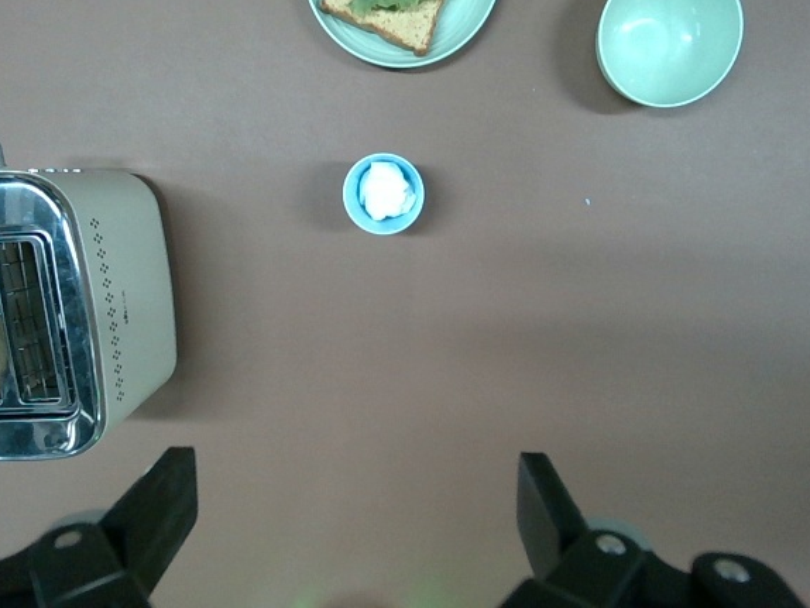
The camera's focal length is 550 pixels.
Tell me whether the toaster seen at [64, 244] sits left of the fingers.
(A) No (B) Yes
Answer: B
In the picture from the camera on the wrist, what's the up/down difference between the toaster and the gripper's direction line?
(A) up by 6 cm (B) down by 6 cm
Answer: A
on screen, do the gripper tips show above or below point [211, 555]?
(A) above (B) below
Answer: A
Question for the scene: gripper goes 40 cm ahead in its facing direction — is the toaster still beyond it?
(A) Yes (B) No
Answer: B
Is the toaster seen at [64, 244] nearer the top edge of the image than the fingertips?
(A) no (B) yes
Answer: B
